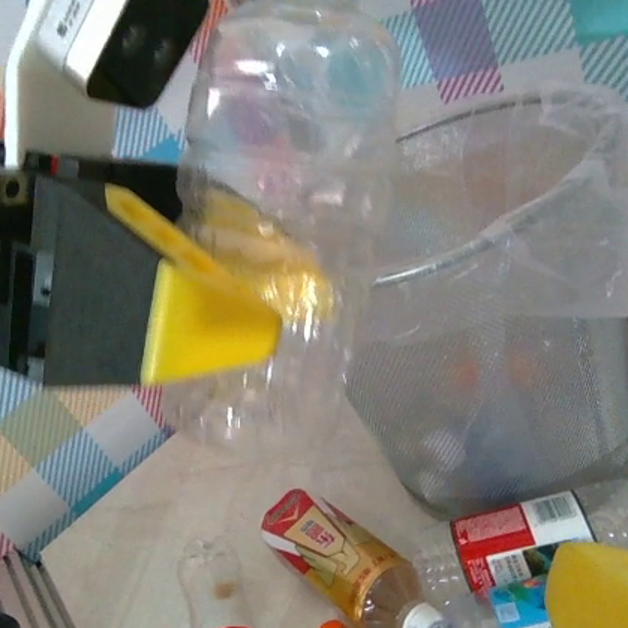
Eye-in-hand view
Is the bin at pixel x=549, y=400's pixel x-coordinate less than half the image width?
no
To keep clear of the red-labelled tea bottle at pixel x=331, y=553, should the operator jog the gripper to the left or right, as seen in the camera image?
left
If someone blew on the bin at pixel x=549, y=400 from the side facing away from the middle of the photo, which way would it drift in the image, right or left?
left
